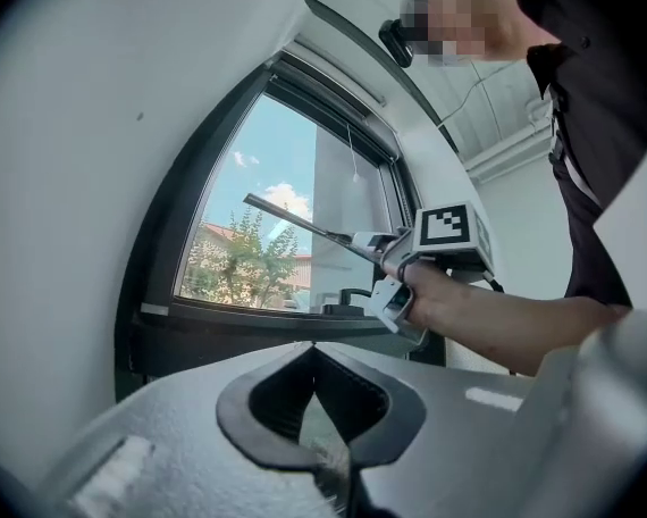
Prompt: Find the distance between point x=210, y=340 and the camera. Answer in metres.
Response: 0.171 metres

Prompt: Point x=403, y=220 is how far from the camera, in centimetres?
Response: 66.0 centimetres

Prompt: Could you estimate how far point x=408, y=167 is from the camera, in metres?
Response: 0.755 metres

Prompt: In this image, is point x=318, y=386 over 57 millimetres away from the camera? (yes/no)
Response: yes

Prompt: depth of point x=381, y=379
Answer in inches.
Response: 2.5 inches

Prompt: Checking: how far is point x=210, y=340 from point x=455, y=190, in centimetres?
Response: 85.4 centimetres

